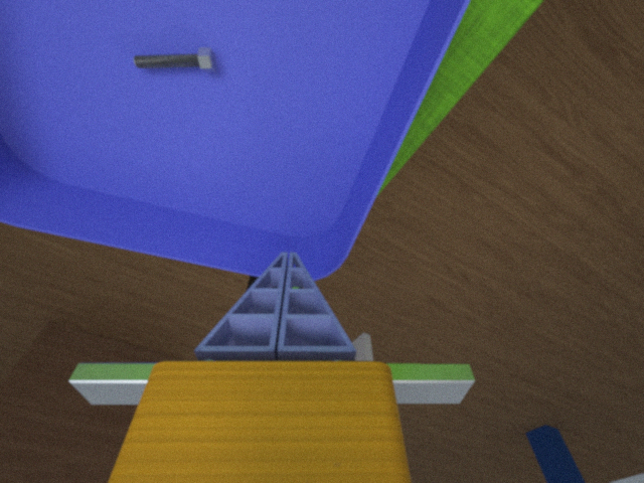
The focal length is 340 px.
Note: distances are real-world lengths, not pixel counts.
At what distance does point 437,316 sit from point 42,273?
5.838ft

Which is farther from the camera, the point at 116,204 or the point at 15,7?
the point at 116,204

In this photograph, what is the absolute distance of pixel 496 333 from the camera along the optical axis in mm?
1722

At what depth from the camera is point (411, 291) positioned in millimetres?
1517

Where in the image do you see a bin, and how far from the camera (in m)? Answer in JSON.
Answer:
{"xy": [212, 135], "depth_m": 0.258}

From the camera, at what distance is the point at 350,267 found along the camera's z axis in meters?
1.42

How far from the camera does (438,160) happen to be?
1111 millimetres

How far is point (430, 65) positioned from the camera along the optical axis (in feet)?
0.59

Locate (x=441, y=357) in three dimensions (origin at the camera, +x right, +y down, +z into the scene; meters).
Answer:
(0.661, 0.645, 1.864)

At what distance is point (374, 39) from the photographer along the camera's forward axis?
0.716 ft

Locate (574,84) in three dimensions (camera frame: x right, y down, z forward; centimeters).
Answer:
(72.1, -45.0, 96.1)

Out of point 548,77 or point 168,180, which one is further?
point 548,77

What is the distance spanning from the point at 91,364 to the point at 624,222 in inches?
66.76

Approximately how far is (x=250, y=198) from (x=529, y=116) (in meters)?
1.06

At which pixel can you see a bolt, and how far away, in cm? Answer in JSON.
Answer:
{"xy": [179, 60], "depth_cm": 21.7}

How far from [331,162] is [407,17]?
0.356ft

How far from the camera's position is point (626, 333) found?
67.92 inches

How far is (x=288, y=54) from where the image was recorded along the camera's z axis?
0.22 m
